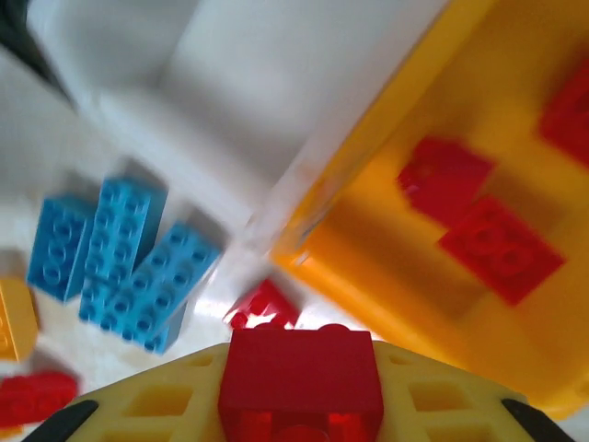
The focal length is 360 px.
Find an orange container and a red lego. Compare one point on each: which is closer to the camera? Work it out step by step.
Orange container: at (432, 231), depth ≈ 19.4 cm
Red lego: at (299, 383), depth ≈ 6.6 cm
Comparison: 6.6 < 19.4
Answer: red lego
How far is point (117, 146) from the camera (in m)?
0.224
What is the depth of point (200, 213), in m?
0.223
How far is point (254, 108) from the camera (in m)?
0.198
